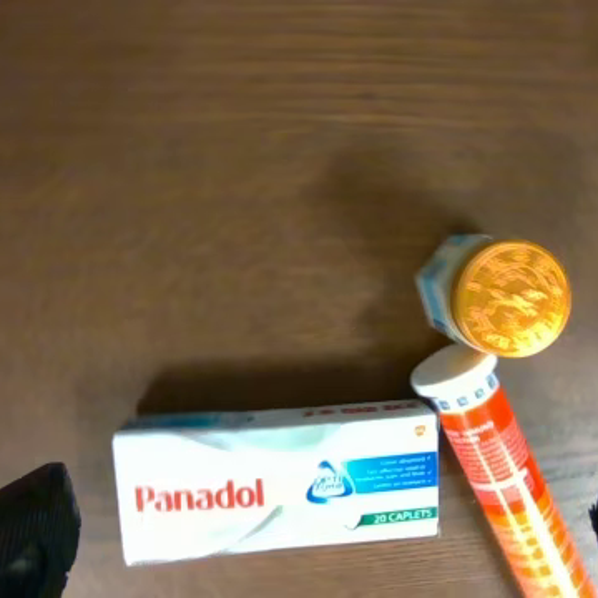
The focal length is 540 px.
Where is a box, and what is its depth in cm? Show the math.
Pixel: (279, 479)
Opposite edges: (118, 492), (438, 463)
Span in pixels = √((438 - 118)² + (492 - 463)²) = 321 px
Physical span ≈ 12.1 cm
Depth = focal length × physical span / span in pixels = 540 × 12.1 / 321 = 20.4 cm
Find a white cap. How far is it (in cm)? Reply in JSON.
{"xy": [457, 367], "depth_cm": 20.8}
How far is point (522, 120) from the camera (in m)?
0.227
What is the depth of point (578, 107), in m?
0.228
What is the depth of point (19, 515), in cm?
7.9
